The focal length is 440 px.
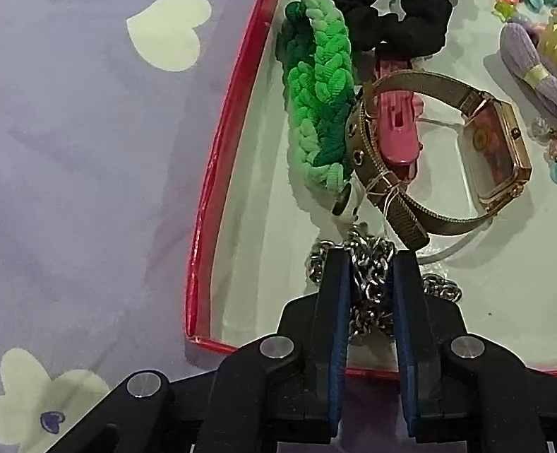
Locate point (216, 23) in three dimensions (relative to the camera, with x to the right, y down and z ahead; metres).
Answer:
(-0.028, -0.081, 0.164)

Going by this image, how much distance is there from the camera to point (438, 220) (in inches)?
4.55

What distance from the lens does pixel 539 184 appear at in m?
0.14

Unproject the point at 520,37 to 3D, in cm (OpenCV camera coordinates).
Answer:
(9.7, -7.5, 14.5)

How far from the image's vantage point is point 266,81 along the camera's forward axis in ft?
0.50

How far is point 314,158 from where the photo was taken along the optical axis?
13.6 centimetres

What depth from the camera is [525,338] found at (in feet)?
0.41

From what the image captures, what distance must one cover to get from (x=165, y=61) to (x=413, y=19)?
98mm

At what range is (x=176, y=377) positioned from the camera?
0.410 ft

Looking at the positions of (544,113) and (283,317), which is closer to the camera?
(283,317)

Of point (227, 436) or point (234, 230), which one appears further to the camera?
point (234, 230)

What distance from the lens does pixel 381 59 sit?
0.502ft

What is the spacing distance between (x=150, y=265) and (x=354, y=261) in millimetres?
64

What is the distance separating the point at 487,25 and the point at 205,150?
0.451ft

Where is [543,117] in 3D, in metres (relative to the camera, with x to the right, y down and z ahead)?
(0.107, -0.042, 0.149)

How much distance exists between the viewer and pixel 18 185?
140mm

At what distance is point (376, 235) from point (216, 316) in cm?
5.4

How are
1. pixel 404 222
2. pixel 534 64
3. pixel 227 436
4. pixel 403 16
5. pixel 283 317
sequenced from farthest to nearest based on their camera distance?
pixel 403 16 → pixel 534 64 → pixel 404 222 → pixel 283 317 → pixel 227 436

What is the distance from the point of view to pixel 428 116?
0.499 ft

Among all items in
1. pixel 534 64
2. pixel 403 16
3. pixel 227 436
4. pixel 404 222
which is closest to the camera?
pixel 227 436

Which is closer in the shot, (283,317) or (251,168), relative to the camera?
(283,317)

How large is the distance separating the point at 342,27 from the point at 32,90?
128mm

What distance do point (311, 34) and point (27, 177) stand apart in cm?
11.9
